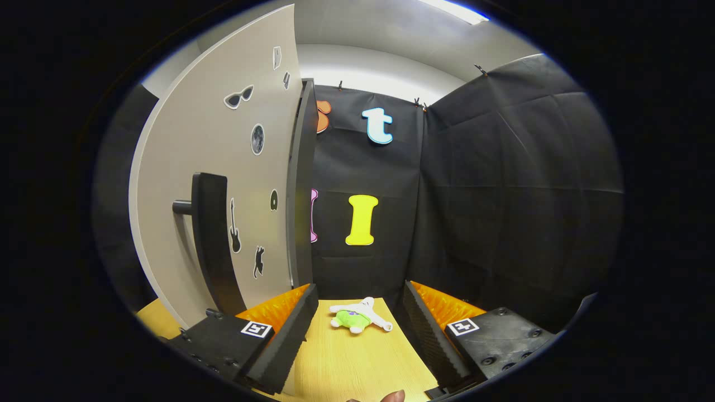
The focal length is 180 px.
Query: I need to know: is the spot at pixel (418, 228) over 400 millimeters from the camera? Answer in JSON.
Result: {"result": true}
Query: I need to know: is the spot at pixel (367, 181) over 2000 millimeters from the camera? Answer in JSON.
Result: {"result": false}
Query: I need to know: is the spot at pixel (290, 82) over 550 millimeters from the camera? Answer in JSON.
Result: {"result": false}
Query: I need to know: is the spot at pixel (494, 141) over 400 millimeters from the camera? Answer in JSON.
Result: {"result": true}
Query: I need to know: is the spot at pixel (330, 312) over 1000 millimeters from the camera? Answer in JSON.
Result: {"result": false}
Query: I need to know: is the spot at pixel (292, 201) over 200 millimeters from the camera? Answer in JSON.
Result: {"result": true}
